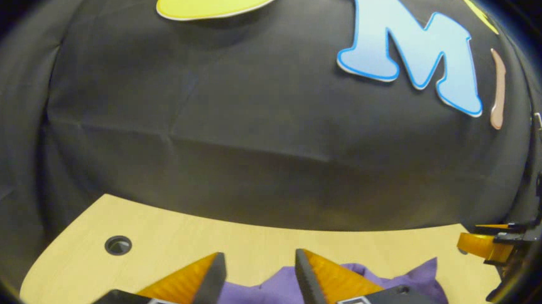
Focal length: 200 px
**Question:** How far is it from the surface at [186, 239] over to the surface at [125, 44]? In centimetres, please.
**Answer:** 50.3 cm

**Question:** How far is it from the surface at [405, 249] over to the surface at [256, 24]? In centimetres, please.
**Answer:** 62.3 cm

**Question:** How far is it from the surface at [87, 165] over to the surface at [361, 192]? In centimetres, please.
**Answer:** 73.0 cm

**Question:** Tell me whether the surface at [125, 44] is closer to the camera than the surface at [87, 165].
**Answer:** yep

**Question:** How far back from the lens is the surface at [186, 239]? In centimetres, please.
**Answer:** 31.7 cm

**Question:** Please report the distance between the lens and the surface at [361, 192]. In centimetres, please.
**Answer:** 37.9 cm

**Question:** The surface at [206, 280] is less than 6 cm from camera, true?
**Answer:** nope

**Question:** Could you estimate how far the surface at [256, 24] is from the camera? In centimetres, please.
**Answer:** 29.0 cm

